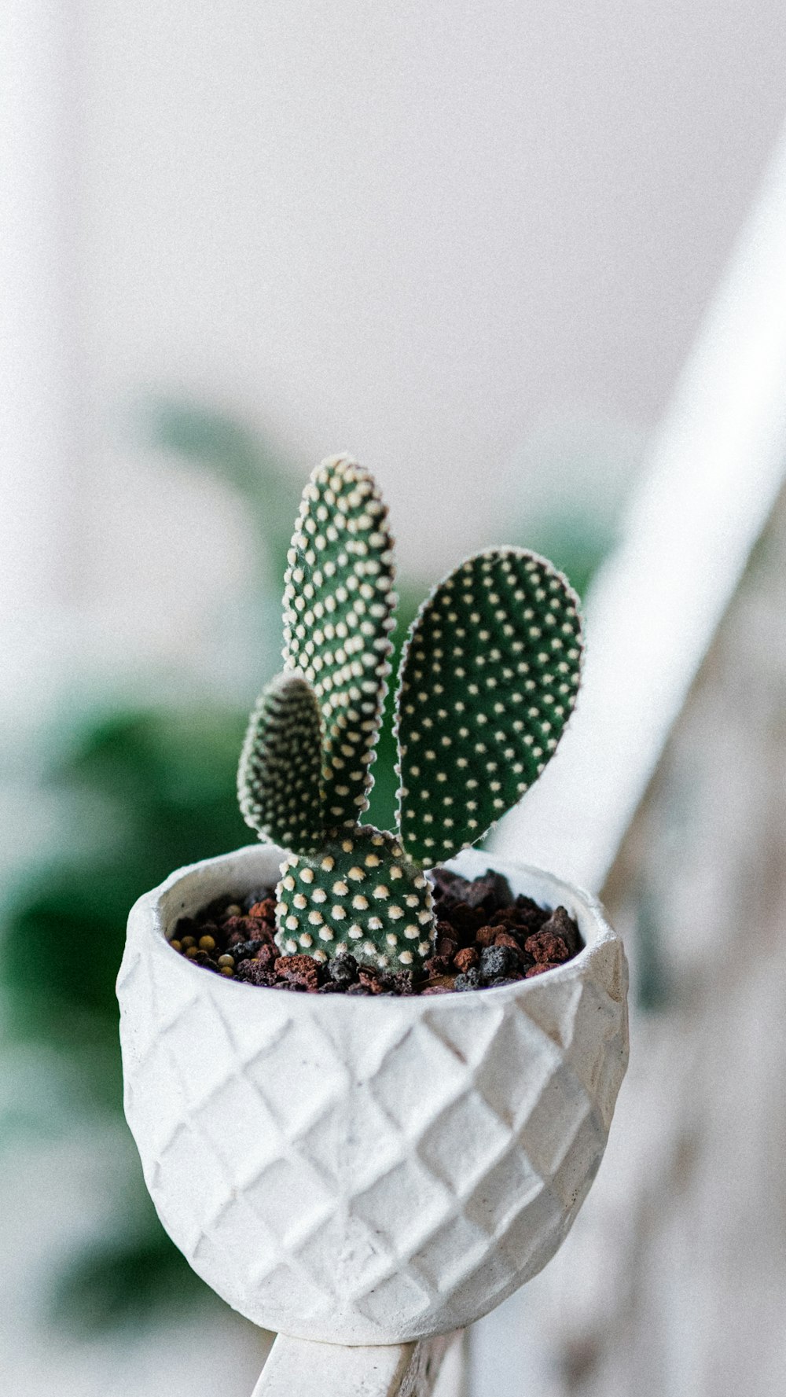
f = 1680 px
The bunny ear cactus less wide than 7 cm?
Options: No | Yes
Yes
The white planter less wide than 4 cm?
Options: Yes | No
No
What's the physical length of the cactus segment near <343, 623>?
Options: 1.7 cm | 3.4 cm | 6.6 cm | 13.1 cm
6.6 cm
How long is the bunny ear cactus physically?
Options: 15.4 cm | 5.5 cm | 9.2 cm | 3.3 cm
9.2 cm
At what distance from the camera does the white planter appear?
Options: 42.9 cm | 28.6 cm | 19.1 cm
28.6 cm
